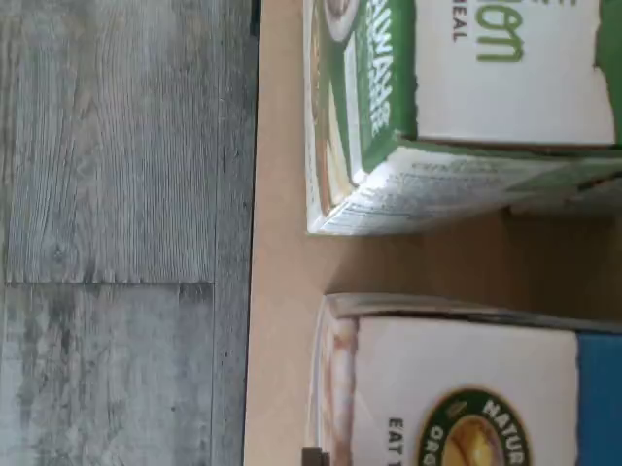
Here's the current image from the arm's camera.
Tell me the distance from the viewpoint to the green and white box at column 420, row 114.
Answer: 11.5 centimetres
